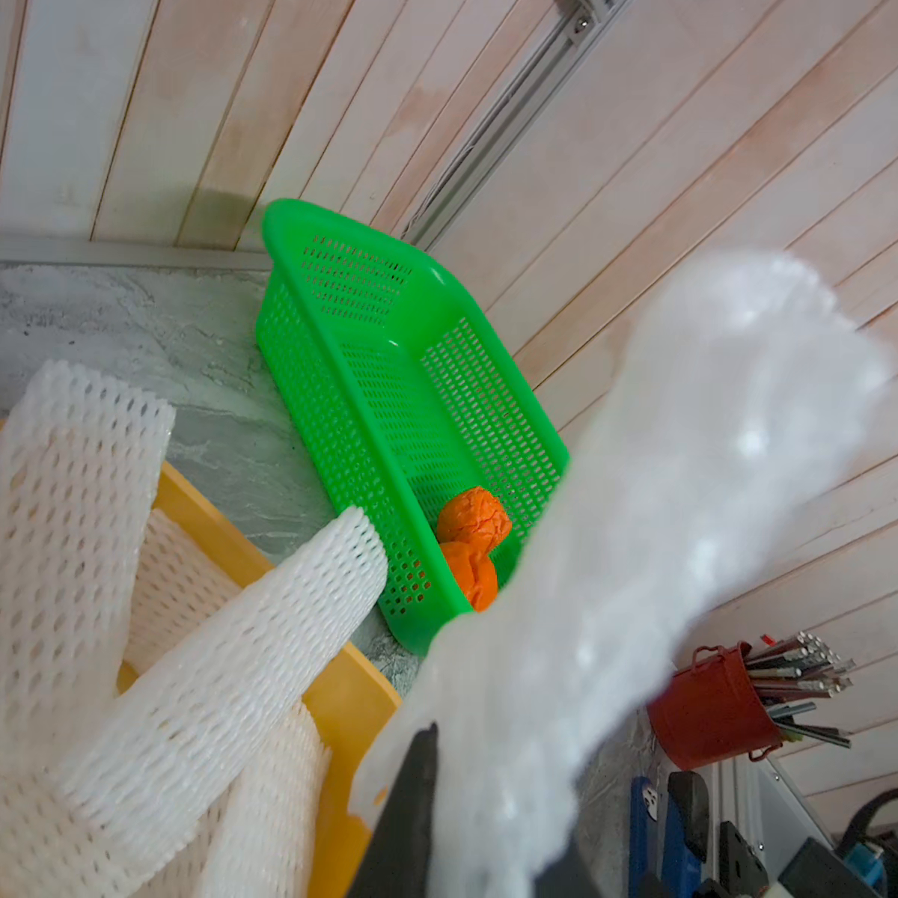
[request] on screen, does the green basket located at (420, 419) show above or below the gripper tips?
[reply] above
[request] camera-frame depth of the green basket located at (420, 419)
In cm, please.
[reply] 52.5
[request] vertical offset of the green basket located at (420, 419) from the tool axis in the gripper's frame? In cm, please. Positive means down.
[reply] 11.5
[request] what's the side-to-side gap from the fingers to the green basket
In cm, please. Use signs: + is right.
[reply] -5.2
